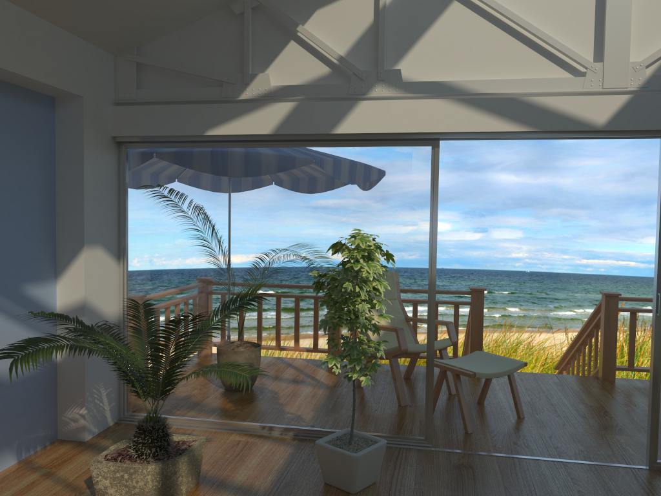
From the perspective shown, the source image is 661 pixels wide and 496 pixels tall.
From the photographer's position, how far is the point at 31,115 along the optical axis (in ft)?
11.2

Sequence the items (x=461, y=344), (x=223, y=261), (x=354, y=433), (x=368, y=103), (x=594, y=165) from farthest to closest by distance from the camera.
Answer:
(x=461, y=344)
(x=594, y=165)
(x=223, y=261)
(x=368, y=103)
(x=354, y=433)

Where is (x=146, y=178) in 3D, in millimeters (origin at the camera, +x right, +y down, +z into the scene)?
(-1284, -484, 3990)

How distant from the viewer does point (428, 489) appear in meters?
3.12

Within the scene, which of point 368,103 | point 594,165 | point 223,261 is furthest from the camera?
point 594,165

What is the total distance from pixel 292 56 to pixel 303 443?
252cm

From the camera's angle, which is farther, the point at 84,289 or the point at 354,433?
the point at 84,289

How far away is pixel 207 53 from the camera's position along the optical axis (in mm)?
3842

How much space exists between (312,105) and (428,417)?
2.13 m

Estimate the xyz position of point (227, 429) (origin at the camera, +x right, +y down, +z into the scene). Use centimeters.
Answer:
(-71, 125, 394)

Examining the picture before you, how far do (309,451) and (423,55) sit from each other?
2581mm

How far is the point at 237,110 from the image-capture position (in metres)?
3.72

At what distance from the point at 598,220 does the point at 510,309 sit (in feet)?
6.72

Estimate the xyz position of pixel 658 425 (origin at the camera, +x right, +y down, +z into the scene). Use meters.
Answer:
(1.95, 1.06, 3.40)

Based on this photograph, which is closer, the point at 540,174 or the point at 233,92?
the point at 233,92

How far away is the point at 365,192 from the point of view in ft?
12.2

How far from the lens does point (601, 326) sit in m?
5.37

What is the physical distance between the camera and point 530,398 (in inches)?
187

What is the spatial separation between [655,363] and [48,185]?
151 inches

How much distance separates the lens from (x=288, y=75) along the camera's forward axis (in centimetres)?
375

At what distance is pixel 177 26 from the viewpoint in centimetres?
383

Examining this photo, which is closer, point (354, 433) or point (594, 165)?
point (354, 433)

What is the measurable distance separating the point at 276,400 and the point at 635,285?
24.8ft
